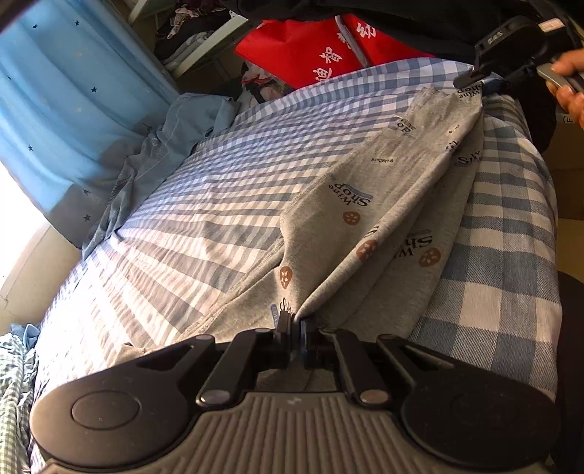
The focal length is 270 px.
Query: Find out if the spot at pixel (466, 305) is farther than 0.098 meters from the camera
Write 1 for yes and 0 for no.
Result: 1
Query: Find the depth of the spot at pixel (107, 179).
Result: around 1.055 meters
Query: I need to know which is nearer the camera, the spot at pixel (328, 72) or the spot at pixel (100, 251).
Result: the spot at pixel (328, 72)
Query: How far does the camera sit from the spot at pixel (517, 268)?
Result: around 0.134 meters
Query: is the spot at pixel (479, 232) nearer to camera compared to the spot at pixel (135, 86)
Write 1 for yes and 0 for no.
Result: 1
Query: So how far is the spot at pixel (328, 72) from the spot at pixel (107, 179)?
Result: around 1.124 meters
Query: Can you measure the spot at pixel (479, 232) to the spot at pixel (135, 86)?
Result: around 1.533 meters
